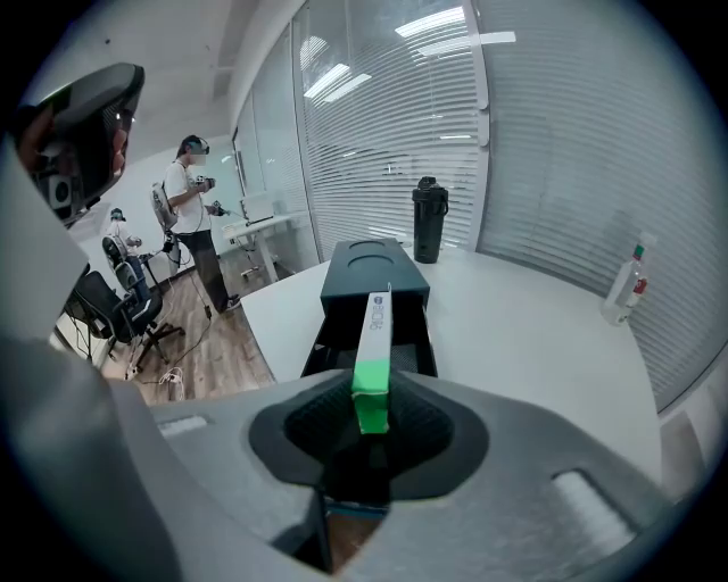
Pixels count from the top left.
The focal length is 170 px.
Question: How much distance lies between the package at (374, 341) and the black bottle at (427, 222), point to point (feet)? Digits only.
Answer: 1.2

Question: Is the package at (374, 341) nearer to the point the photo was taken from than the spot at pixel (222, 292)? True or false?
Answer: true

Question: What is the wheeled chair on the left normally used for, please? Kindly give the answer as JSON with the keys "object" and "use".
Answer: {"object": "wheeled chair", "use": "sitting on, for example while working at a desk"}

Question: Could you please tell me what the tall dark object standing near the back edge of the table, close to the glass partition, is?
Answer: It is a black bottle with a lid.

Question: Estimate the camera's range to the container at (370, 267). I need it in feet. Digits only.
Answer: 0.9

Question: Taking 0.5 feet as the threshold, is the black bottle at (427, 222) beyond it from the camera? True or false?
Answer: true

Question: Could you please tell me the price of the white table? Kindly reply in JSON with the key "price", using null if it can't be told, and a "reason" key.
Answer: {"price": null, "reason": "The photo doesn't show what the table cost."}

